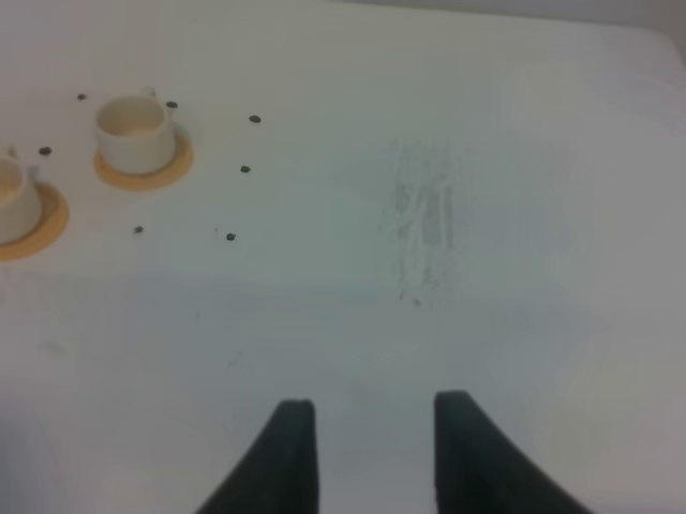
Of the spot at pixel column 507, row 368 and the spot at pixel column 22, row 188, the spot at pixel column 507, row 368 is lower.
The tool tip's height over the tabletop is twenty-two centimetres.
